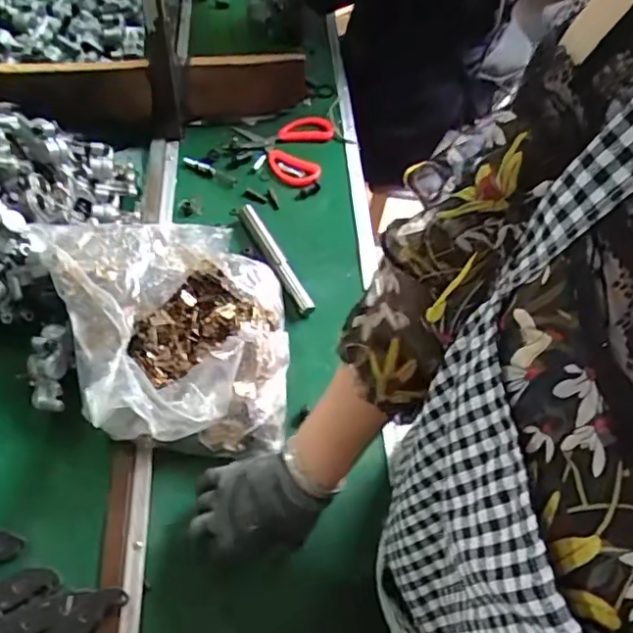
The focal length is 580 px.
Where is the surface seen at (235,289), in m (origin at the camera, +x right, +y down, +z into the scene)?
(-0.089, -0.029, 0.632)

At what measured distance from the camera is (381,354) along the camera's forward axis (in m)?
0.441

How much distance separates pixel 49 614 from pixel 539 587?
461 millimetres

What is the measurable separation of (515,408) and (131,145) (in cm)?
77.1

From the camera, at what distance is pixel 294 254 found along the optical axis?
763mm

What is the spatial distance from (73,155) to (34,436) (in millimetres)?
367

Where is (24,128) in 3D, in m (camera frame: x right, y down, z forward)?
(-0.371, -0.237, 0.718)

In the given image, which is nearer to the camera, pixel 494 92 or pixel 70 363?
pixel 70 363

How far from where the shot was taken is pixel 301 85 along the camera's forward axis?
0.914 metres

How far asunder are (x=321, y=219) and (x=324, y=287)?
0.367 ft

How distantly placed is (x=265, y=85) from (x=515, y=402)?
2.394 feet

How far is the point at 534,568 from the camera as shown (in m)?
0.231

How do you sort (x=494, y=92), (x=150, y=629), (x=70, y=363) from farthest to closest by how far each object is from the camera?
(x=494, y=92)
(x=70, y=363)
(x=150, y=629)

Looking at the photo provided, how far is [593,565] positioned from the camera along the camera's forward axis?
0.734 feet

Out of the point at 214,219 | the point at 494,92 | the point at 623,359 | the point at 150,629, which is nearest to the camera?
the point at 623,359

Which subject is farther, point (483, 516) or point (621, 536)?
point (483, 516)

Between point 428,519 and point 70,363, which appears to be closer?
point 428,519

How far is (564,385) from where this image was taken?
0.243 m

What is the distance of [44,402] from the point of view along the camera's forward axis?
59.5cm

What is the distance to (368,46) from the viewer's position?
1137mm

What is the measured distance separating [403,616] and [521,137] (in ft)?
1.049

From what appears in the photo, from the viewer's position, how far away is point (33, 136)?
2.291 ft

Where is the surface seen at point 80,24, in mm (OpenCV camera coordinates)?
(-410, -507, 996)
